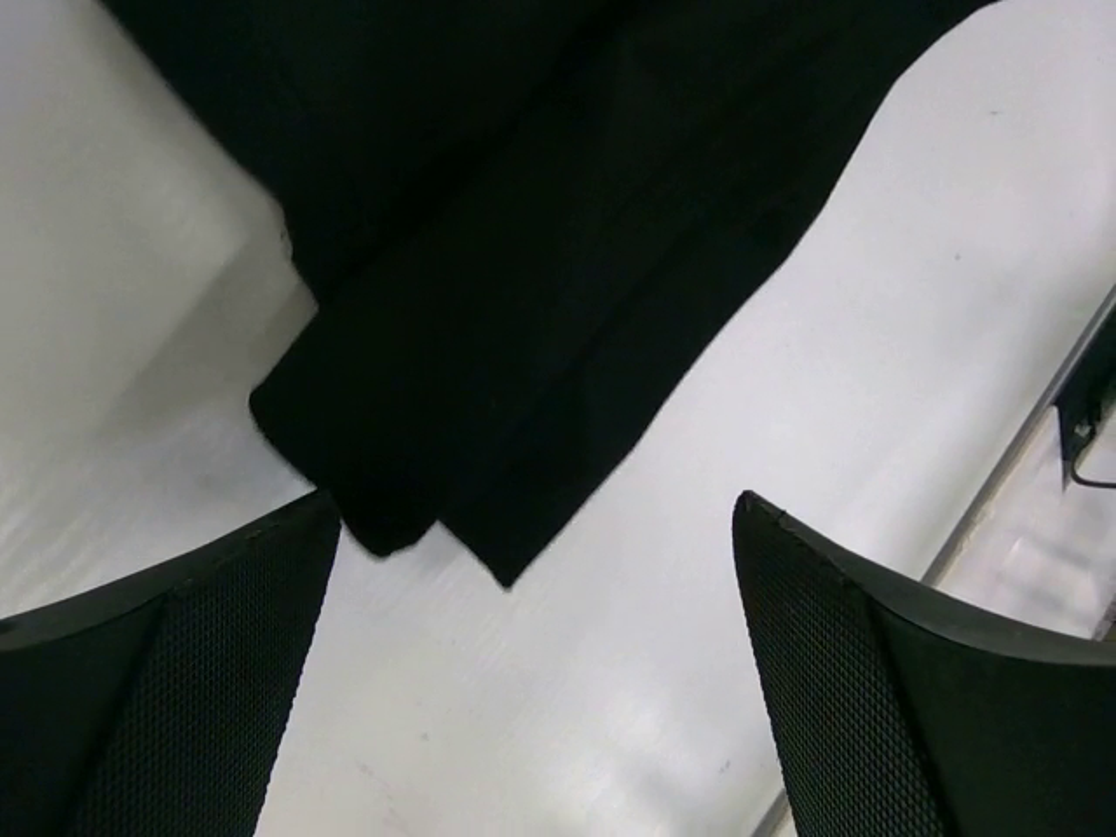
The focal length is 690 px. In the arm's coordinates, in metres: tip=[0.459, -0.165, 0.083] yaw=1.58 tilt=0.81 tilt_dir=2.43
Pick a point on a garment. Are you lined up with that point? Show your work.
Garment: at (590, 208)
Going straight down, the gripper lands at: (454, 452)
Error right in the image ≈ 0.042 m
Error up in the image ≈ 0.061 m
Image right, in the arm's axes = (cos(yaw), sin(yaw)) = (cos(1.58), sin(1.58)) = (-0.009, 1.000)
Image up, in the arm's axes = (-sin(yaw), cos(yaw)) = (-1.000, -0.009)
Move = error right * image right + error up * image up = 0.042 * (-0.009, 1.000) + 0.061 * (-1.000, -0.009) = (-0.061, 0.041) m
Target = tip + move = (0.459, -0.165) + (-0.061, 0.041) = (0.398, -0.124) m
Distance to move = sqrt((-0.061)^2 + 0.041^2) = 0.073 m
Lined up (within 0.02 m)? 0.073 >= 0.02, so no
